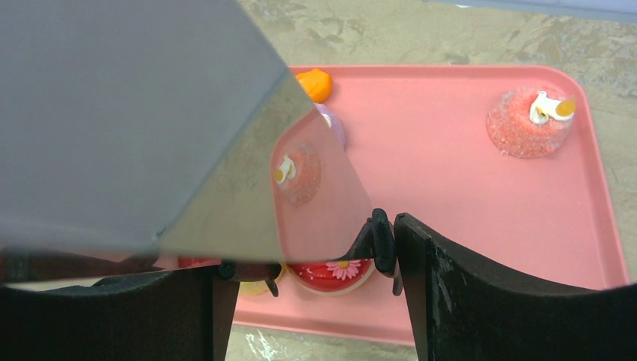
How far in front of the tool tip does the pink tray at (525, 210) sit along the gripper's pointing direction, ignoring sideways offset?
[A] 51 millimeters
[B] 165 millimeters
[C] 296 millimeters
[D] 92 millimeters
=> A
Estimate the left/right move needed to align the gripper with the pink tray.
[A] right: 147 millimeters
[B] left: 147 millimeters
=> A
